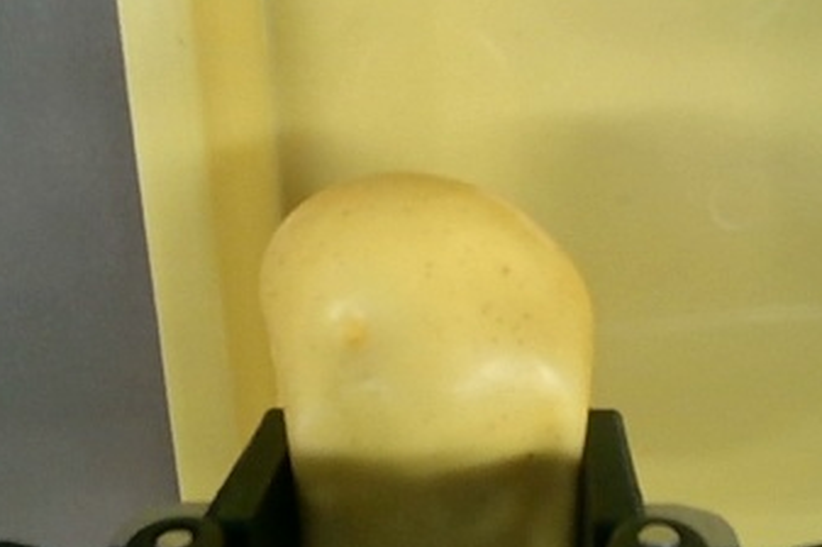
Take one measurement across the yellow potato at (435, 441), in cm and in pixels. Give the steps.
Real size: about 4.2 cm
Opposite edges: (294, 460), (584, 423)
Size in pixels = sqrt((584 - 294)^2 + (460 - 423)^2) = 292 px
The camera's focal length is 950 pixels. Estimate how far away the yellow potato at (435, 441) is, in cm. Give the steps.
Depth = focal length * real size / size in pixels = 950 * 4.2 / 292 = 13.7 cm
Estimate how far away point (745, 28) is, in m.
0.227
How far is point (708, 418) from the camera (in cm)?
25.4
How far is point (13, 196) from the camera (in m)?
0.226
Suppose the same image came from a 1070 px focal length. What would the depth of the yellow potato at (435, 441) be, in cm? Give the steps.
Depth = focal length * real size / size in pixels = 1070 * 4.2 / 292 = 15.4 cm
